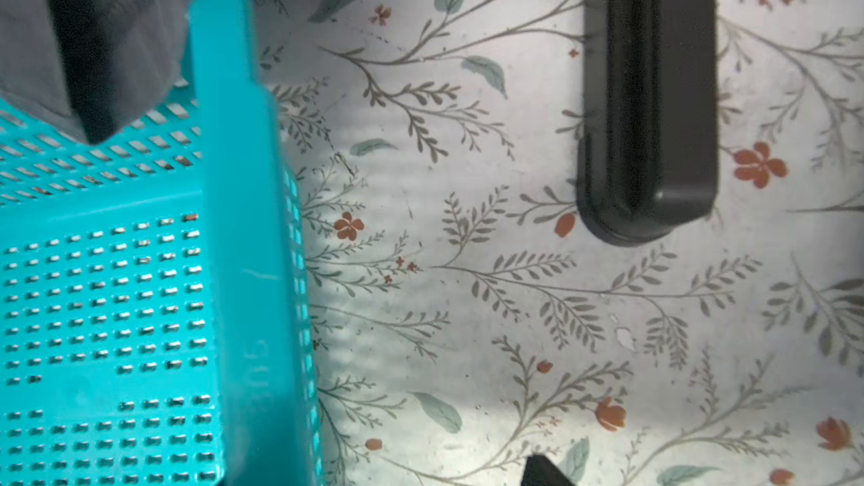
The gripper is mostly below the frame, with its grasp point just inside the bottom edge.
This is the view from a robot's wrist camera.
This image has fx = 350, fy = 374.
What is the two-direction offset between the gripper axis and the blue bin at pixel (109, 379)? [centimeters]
15 centimeters to the left, 4 centimeters down.

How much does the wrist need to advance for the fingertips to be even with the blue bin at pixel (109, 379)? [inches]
3 inches.

